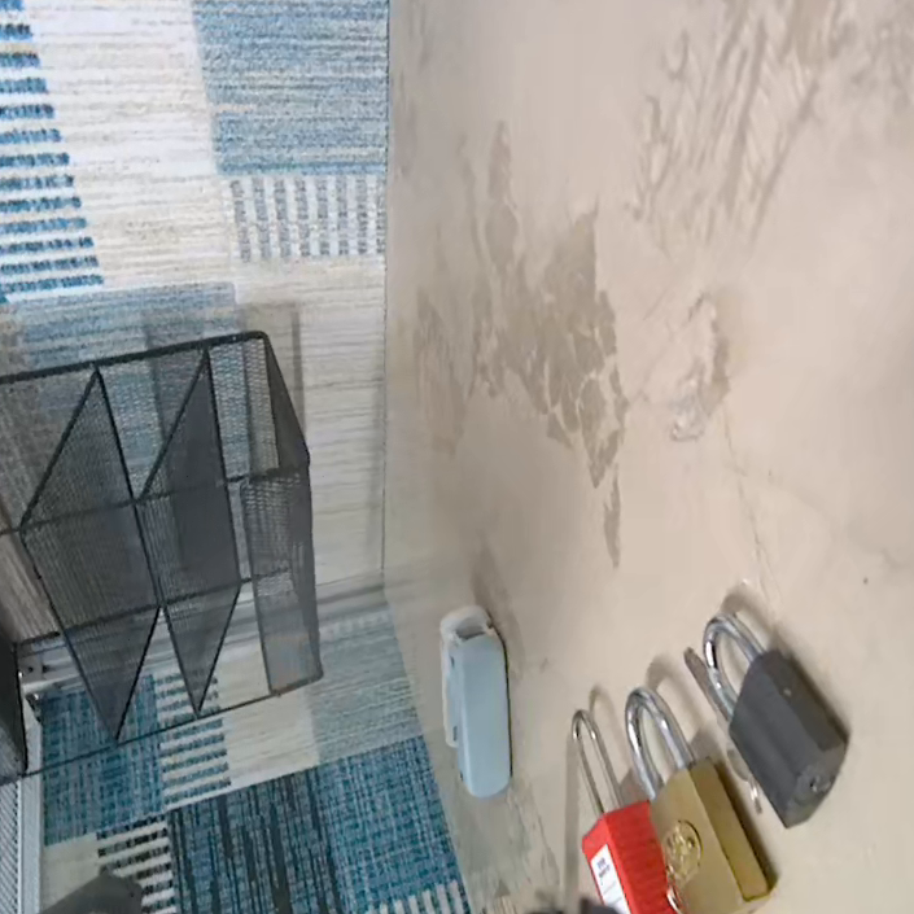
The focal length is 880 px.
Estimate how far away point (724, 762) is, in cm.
26.8
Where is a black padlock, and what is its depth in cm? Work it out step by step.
Location: (785, 731)
Edges: (709, 621), (825, 795)
Size in the image = sqrt((825 - 709)^2 + (795 - 621)^2) = 209 px
Actual size ≈ 5.4 cm
Depth = focal length * actual size / size in the image = 880 * 5.4 / 209 = 22.7 cm
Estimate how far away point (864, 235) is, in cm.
17.4
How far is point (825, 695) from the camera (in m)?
0.214
